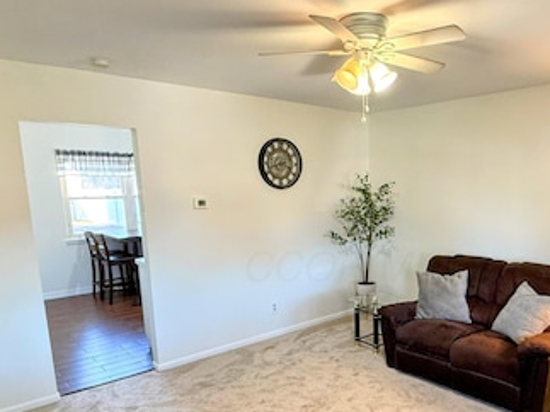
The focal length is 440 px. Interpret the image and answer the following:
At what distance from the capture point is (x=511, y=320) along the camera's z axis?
9.88 ft

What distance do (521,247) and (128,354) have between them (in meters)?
3.93

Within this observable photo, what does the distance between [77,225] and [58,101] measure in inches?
171

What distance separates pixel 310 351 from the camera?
4.13 meters

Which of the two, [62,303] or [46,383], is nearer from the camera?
[46,383]

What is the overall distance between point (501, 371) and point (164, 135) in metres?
3.30

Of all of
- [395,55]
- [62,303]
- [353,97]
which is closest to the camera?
[395,55]

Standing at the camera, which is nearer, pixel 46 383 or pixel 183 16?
pixel 183 16

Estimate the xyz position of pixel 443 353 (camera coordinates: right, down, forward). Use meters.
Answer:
(1.31, 1.15, 3.11)

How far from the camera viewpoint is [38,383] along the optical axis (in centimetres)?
356

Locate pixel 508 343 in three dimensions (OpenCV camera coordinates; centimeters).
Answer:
(173, 101, 288)

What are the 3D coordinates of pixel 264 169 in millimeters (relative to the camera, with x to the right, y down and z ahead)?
(-48, -329, 4579)

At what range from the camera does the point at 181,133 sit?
13.7ft

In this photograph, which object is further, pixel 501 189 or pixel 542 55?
pixel 501 189

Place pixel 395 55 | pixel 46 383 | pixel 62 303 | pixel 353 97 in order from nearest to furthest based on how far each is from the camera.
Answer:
1. pixel 395 55
2. pixel 46 383
3. pixel 353 97
4. pixel 62 303

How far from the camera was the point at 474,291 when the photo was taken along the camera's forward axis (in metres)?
3.63

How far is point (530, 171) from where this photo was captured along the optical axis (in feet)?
12.1

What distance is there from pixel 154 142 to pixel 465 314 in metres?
3.02

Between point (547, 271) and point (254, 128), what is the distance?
2993 mm

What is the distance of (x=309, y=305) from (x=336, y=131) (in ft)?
6.61

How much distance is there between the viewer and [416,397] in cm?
301

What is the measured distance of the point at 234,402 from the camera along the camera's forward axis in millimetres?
3236

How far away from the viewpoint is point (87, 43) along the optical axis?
3.07 m
